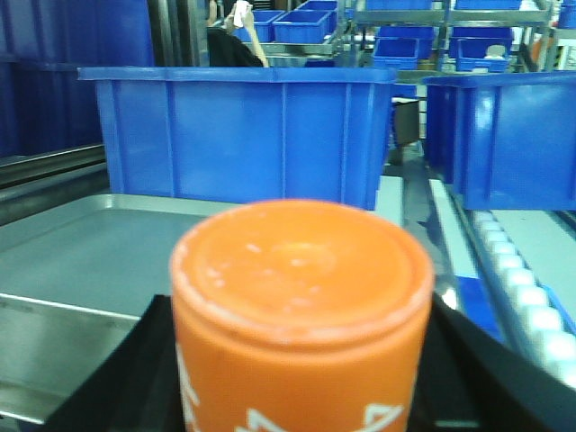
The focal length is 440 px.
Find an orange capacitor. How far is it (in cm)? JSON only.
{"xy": [301, 298], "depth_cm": 7.6}
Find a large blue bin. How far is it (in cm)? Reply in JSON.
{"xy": [238, 135], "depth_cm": 49.9}
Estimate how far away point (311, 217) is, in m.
0.103
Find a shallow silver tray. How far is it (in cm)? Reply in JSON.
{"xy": [82, 253], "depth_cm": 41.3}
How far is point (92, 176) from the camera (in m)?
0.658
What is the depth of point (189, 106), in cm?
50.3
